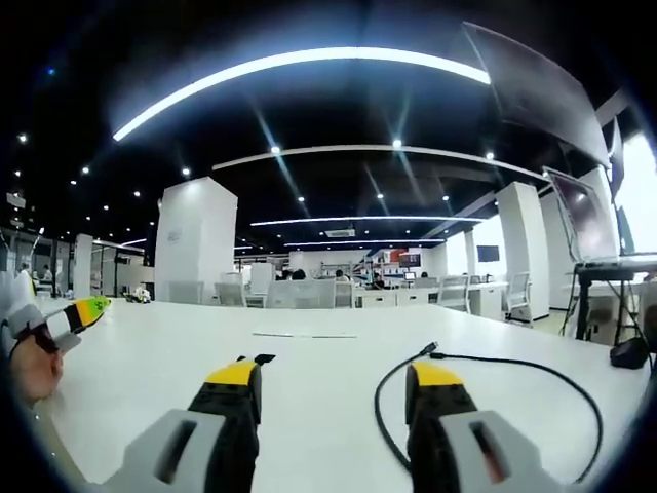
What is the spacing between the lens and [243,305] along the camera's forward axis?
248.8cm

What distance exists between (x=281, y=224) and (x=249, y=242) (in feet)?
3.19

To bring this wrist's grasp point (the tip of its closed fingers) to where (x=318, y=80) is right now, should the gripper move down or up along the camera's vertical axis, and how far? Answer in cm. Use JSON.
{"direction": "up", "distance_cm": 200.8}

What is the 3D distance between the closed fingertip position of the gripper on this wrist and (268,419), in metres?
0.14

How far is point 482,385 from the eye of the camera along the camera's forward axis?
0.19 metres

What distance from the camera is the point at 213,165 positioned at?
2805 millimetres

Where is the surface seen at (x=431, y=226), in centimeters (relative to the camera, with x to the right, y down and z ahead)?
(269.2, -95.9, 530.7)

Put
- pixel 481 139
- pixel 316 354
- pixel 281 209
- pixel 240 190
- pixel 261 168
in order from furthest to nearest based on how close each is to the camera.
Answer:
1. pixel 281 209
2. pixel 240 190
3. pixel 261 168
4. pixel 481 139
5. pixel 316 354

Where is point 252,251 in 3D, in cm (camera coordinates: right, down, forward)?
(-205.8, -29.0, 537.3)

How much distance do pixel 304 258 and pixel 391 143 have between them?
139.24 inches

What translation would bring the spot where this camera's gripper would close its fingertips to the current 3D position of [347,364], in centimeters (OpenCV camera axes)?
(1.8, 12.5, 22.5)

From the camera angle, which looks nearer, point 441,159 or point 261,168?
point 441,159

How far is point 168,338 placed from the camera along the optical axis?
1.378ft

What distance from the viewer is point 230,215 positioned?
346.0 cm

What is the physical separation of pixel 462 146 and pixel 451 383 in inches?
146.88

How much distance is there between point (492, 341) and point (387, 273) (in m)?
5.05

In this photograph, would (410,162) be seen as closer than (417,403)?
No

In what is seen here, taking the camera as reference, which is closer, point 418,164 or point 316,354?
point 316,354

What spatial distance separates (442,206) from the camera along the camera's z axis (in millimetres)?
4867

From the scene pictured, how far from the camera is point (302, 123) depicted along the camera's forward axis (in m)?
2.44

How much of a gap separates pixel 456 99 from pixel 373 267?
4.18m

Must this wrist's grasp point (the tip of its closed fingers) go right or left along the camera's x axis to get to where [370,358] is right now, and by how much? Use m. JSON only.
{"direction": "right", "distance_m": 0.061}

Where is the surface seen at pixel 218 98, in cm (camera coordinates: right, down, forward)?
(-131.9, -191.9, 171.8)

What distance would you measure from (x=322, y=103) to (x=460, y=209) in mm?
4577

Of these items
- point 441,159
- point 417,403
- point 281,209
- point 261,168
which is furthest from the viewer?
point 281,209

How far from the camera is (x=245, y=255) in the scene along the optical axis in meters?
5.37

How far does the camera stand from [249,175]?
140.23 inches
